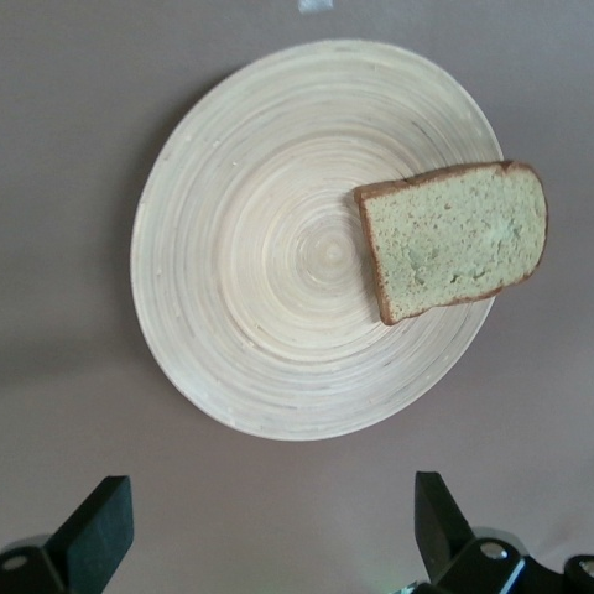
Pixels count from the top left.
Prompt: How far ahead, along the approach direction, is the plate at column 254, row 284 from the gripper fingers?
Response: Measured along the approach axis, the fingertips are short of the plate at column 254, row 284 by 21.1cm.

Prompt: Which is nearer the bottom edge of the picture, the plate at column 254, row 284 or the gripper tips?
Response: The gripper tips are nearer the bottom of the picture than the plate at column 254, row 284.

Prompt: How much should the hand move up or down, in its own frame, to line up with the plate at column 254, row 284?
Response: The up/down offset of the plate at column 254, row 284 from the tool axis, in gripper coordinates, is 5.8cm up.

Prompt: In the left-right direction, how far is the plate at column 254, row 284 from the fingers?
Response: The left/right displacement of the plate at column 254, row 284 relative to the tool tip is 3.0cm left.

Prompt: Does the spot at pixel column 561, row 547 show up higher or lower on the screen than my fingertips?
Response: In the picture, the spot at pixel column 561, row 547 appears lower than the fingertips.

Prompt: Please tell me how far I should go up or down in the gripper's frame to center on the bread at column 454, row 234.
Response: The TCP, moving up or down in the end effector's frame to center on the bread at column 454, row 234, needs to go 9.7cm up.

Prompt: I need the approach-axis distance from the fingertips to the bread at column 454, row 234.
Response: Counting only the direction the gripper points, the bread at column 454, row 234 is ahead of the jaw tips by 22.0cm.

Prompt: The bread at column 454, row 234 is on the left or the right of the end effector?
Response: With the gripper as reference, the bread at column 454, row 234 sits to the right.

